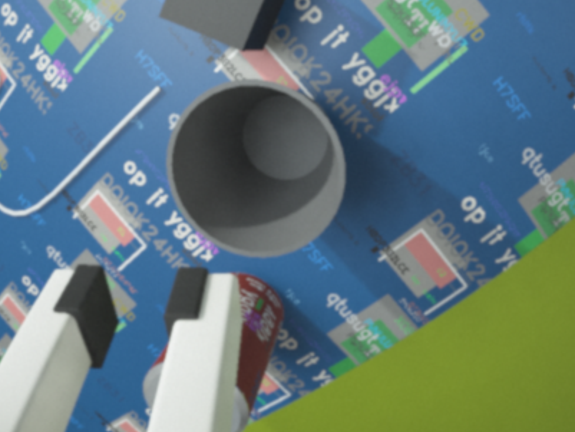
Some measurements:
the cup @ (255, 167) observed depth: 329mm
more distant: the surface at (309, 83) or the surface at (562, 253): the surface at (562, 253)
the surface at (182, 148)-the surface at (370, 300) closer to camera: the surface at (182, 148)
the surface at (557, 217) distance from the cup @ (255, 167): 221mm
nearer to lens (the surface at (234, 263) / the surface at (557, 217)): the surface at (557, 217)
